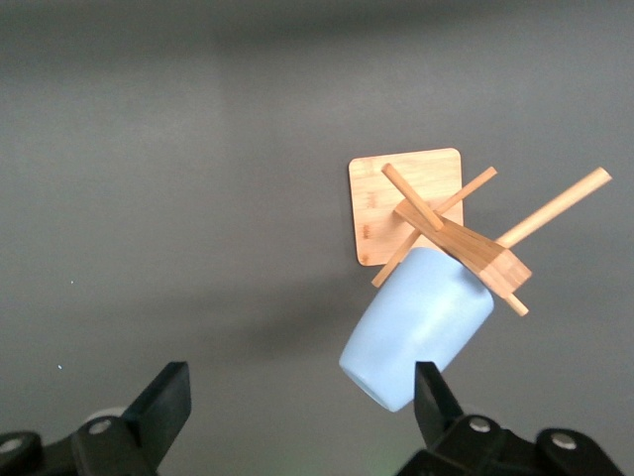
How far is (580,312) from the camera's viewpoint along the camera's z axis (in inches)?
23.56

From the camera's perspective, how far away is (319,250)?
58.7 centimetres

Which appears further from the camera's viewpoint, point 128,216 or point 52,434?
point 52,434

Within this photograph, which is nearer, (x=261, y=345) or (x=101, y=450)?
(x=101, y=450)

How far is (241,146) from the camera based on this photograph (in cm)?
55.8

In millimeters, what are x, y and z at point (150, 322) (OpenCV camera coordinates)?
(-273, 134, 614)

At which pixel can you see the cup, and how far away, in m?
(416, 332), 0.258 m

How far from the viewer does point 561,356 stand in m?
0.613

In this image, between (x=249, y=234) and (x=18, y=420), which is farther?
(x=18, y=420)

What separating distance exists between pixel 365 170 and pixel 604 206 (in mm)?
364

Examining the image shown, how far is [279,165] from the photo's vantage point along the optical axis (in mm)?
562

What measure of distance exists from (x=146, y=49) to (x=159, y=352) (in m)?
0.462

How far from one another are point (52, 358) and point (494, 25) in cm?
84.7

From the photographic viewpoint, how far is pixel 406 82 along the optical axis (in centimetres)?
53.7

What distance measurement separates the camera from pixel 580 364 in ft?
2.018

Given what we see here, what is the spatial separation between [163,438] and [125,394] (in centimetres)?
61.2

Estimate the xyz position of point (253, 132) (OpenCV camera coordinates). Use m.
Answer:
(-0.097, -0.155, 0.554)

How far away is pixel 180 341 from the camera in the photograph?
0.620 metres
